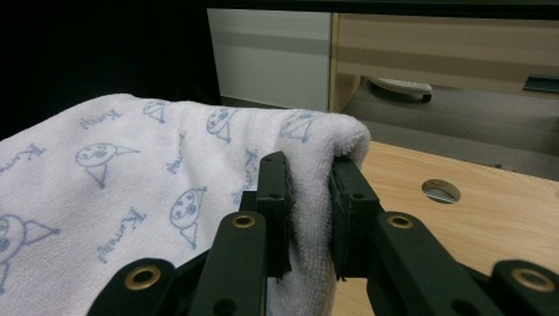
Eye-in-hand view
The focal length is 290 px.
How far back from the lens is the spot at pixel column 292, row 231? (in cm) About 8.6 cm
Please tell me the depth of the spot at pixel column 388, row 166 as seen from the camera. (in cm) About 44.9 cm
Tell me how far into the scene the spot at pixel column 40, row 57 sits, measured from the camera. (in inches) About 36.6 in
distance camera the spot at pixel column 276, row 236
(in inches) About 3.0 in
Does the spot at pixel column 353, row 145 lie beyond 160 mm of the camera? Nope
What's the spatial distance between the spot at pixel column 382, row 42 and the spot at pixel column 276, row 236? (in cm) About 138.0 cm
